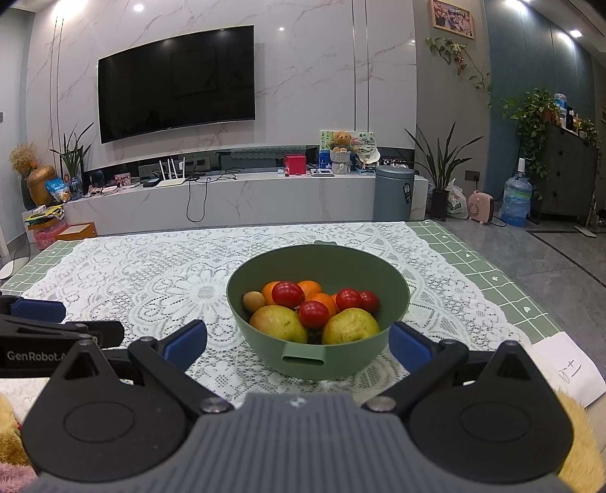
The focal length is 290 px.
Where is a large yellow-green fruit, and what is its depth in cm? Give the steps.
Pixel: (354, 324)
Edges: (322, 331), (375, 319)
Size in the image = sqrt((375 - 322)^2 + (331 - 319)^2) = 54 px
True size: about 5.4 cm
Distance from the camera = focal length * true size / size in the image = 290 * 5.4 / 54 = 29.0 cm
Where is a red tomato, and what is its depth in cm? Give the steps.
Pixel: (287, 293)
Edges: (272, 289), (303, 298)
Size in the image = sqrt((303 - 272)^2 + (298 - 289)^2) = 32 px
True size: about 3.6 cm
Distance from the camera = focal length * true size / size in the image = 290 * 3.6 / 32 = 32.6 cm
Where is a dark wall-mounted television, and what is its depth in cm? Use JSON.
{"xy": [199, 77], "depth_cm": 155.9}
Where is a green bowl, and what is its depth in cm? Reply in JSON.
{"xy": [337, 267], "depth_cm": 38.4}
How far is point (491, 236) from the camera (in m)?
1.69
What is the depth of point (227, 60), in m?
1.53
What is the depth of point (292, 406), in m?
0.06
